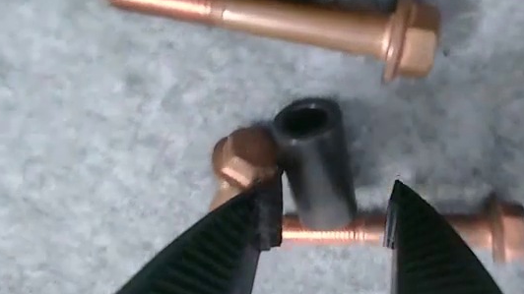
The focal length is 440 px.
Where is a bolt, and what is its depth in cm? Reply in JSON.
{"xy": [401, 37], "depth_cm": 9.3}
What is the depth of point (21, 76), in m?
0.132
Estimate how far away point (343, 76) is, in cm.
11.6
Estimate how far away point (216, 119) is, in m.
0.131
